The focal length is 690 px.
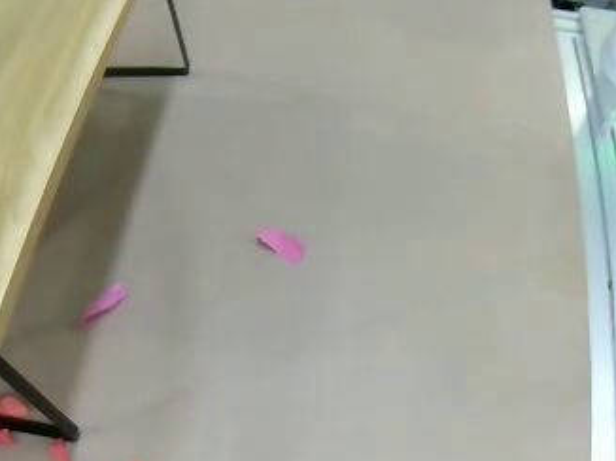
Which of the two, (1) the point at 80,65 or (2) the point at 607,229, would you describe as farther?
(2) the point at 607,229

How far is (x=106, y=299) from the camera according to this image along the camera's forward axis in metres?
0.56

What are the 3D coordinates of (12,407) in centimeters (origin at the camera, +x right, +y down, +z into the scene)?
(-24.1, 14.2, 51.1)

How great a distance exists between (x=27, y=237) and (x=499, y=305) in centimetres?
36.4

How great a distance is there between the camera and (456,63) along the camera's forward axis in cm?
70.5

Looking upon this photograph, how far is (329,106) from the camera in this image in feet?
2.22

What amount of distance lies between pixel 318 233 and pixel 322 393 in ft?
0.48

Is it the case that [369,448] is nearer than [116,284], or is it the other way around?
[369,448]

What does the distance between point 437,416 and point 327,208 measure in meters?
0.21

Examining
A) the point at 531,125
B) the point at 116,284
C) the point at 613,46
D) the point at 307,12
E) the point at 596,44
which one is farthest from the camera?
the point at 596,44

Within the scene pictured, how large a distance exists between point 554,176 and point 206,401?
37.4cm

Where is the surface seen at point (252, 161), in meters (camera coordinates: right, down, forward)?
(-0.051, -0.065, 0.640)

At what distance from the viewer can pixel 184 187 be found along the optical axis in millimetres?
628

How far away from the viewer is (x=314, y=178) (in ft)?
2.05

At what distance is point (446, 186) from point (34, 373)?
0.40m

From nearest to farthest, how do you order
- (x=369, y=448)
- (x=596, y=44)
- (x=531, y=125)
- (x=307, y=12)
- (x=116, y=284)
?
(x=369, y=448) → (x=116, y=284) → (x=531, y=125) → (x=307, y=12) → (x=596, y=44)

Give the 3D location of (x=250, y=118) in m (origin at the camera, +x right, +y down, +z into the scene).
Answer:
(-0.055, -0.112, 0.673)

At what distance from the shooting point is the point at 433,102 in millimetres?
673

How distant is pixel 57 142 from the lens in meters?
0.45

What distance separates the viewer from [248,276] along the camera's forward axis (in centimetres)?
57.1

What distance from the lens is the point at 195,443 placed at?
49.1 cm

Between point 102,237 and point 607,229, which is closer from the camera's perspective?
point 102,237

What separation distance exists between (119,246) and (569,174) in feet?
1.38
